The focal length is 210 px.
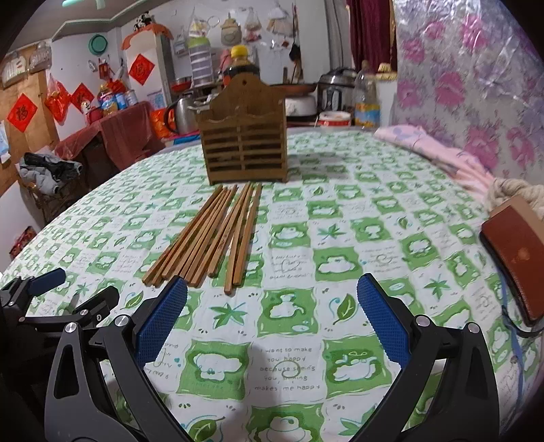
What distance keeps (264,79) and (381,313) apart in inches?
103.45

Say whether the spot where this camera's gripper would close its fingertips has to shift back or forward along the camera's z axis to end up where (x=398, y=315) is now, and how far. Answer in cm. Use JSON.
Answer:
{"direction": "back", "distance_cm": 6.2}

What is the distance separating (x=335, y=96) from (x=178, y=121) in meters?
0.850

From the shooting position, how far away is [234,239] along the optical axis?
222 millimetres

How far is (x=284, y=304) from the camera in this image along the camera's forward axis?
15.3 cm

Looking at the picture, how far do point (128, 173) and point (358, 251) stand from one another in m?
0.670

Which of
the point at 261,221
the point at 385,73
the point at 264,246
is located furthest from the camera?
the point at 385,73

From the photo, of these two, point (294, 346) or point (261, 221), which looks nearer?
point (294, 346)

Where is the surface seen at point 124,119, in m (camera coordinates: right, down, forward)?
(-1.358, -0.904, 1.407)

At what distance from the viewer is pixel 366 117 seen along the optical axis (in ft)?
2.156

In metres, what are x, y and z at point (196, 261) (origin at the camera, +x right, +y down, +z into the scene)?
(-0.075, 0.043, 0.195)

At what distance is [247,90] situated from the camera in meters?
0.327

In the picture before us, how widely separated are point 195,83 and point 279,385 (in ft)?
8.149

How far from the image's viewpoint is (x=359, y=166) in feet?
1.260

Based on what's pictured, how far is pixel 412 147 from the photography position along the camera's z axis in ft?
1.434

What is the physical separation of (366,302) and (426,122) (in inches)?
25.80

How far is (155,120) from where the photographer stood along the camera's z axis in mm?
1797

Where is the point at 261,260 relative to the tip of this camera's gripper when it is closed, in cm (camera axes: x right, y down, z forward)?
(-1.1, 0.4, 6.8)

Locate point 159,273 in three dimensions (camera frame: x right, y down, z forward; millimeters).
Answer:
(-113, 55, 182)

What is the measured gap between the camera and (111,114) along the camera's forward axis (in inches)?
49.52

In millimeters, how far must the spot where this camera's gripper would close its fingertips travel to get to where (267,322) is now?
41

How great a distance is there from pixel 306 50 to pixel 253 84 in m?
2.102

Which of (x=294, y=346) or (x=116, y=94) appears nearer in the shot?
(x=294, y=346)

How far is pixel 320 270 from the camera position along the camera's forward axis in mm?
180

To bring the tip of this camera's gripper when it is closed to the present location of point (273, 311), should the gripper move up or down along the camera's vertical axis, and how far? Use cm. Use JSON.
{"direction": "down", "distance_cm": 3.5}

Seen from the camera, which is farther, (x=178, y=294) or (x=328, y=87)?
(x=328, y=87)

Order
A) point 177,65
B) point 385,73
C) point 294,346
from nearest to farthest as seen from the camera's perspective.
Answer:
point 294,346 < point 385,73 < point 177,65
